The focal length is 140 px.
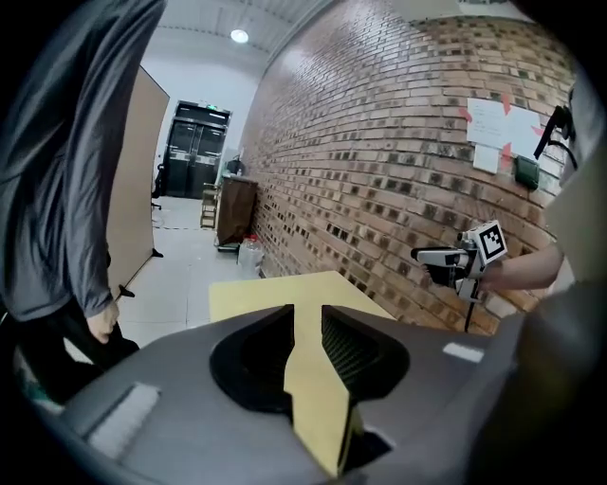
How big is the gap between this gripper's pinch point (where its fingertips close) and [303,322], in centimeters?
34.6

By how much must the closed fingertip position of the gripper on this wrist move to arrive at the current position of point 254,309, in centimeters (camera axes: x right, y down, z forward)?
(-15.7, 16.0, 27.4)

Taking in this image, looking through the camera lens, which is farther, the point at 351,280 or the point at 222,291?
the point at 351,280

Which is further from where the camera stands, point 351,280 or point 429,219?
point 351,280

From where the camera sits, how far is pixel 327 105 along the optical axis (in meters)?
0.863

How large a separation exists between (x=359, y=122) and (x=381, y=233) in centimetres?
63.8

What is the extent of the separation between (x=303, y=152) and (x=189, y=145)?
484.1 centimetres

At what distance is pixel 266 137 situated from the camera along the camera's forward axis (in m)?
1.931

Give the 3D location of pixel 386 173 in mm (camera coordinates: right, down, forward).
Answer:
(361, -283, 558)

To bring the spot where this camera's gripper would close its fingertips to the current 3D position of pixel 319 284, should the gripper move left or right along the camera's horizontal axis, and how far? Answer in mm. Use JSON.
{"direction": "right", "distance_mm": 53}

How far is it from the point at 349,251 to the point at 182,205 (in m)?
4.624

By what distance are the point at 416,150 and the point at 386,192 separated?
22.5 centimetres

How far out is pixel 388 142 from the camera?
1.765 feet

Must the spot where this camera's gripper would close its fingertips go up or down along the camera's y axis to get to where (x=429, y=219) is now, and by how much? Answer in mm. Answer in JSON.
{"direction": "up", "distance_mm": 119}

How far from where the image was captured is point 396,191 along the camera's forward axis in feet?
1.720

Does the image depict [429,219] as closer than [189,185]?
Yes

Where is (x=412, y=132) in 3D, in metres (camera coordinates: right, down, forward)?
(0.458, -0.452, 0.445)

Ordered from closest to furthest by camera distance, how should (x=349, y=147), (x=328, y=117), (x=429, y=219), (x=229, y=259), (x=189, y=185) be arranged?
(x=429, y=219)
(x=349, y=147)
(x=328, y=117)
(x=229, y=259)
(x=189, y=185)

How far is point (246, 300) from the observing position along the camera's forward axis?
404 mm

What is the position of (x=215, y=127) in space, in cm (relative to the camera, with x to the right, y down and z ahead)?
(-296.9, -366.0, 359.7)

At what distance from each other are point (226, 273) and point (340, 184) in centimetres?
154.6

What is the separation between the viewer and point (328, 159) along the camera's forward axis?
85.3 cm

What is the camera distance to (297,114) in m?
1.213

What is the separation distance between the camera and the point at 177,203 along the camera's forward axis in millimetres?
3312

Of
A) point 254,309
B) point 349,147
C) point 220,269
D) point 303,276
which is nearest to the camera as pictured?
point 254,309

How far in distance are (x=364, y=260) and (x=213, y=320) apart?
2.045 ft

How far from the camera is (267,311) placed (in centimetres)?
9.1
